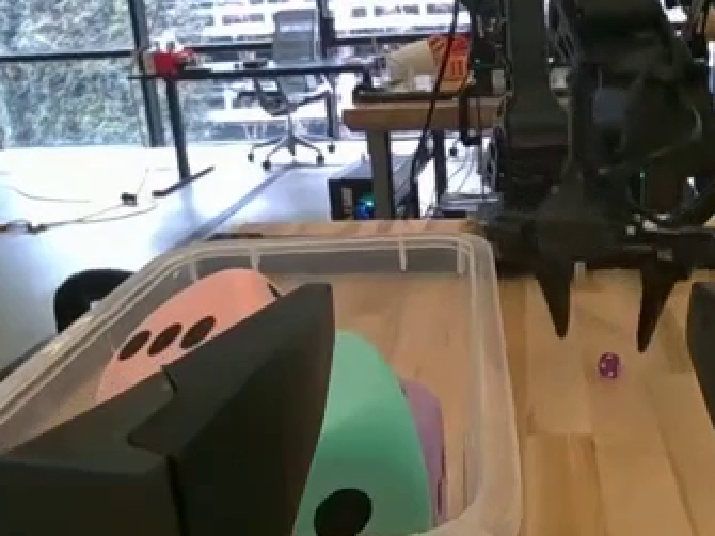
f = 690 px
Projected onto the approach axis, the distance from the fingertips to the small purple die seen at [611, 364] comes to 35.7 cm.
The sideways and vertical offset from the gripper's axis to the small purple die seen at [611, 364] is 10.7 cm right and 25.0 cm down.
